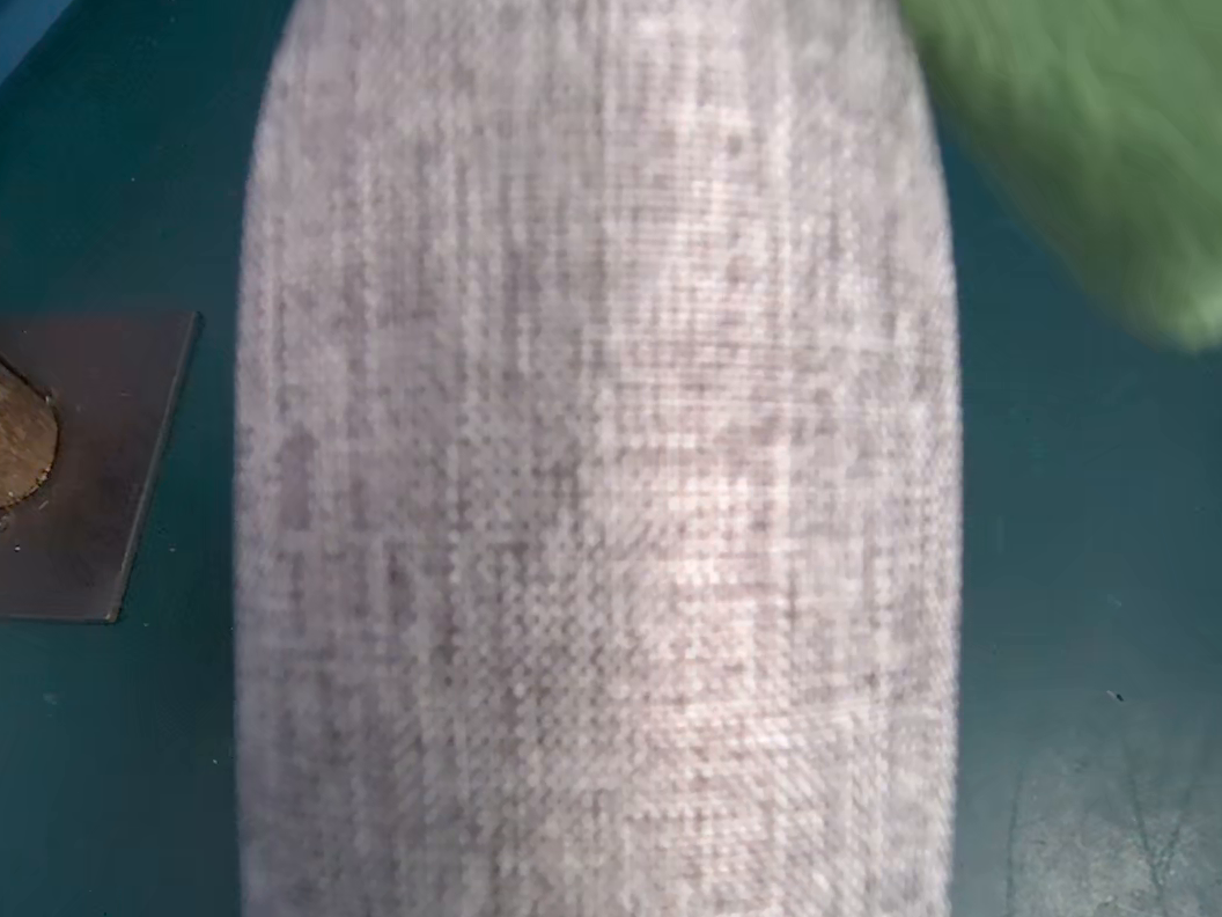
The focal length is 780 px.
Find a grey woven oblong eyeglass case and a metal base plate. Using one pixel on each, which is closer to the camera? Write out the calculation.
Grey woven oblong eyeglass case: pixel (598, 306), depth ≈ 5.0 cm
Metal base plate: pixel (36, 560), depth ≈ 31.6 cm
Depths: 5.0 < 31.6
Closer to the camera: grey woven oblong eyeglass case
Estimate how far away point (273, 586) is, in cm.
5.8
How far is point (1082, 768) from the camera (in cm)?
24.1
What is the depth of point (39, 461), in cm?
31.8
